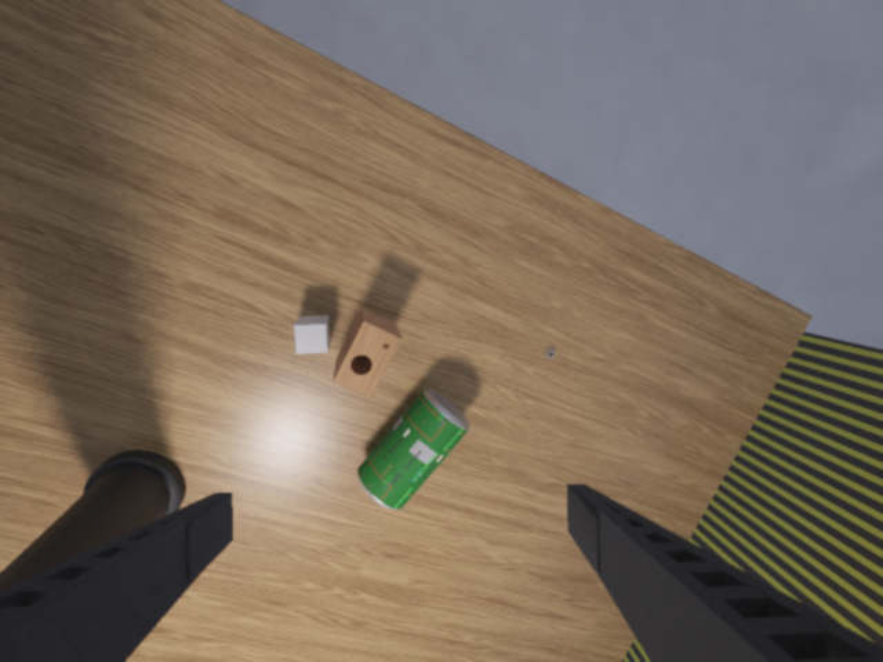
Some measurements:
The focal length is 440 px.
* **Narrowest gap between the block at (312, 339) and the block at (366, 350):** 1.4 cm
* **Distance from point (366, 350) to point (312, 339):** 5.9 cm
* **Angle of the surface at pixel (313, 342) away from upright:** 90 degrees
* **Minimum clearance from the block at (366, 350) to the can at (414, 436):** 5.2 cm
